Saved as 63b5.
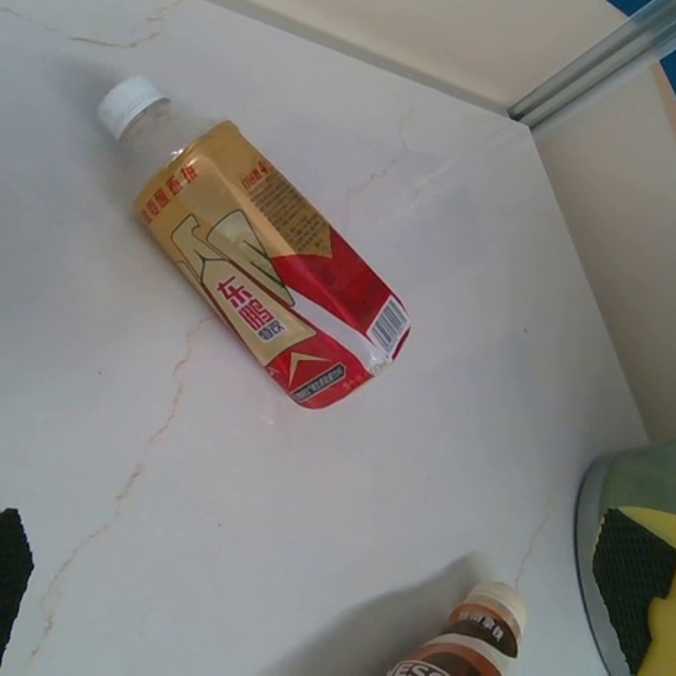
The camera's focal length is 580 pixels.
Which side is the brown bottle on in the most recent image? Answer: Right
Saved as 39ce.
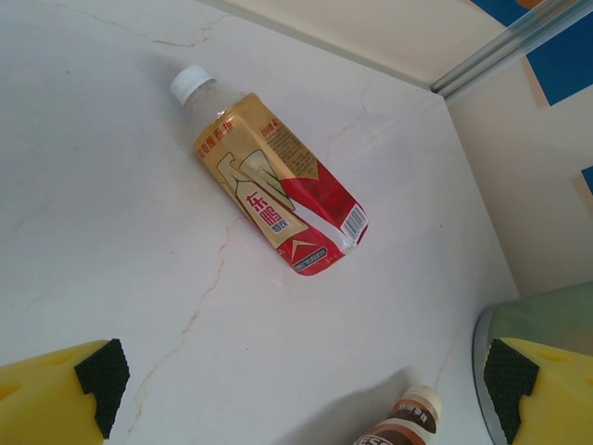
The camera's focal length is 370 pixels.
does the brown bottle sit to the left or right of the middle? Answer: Right
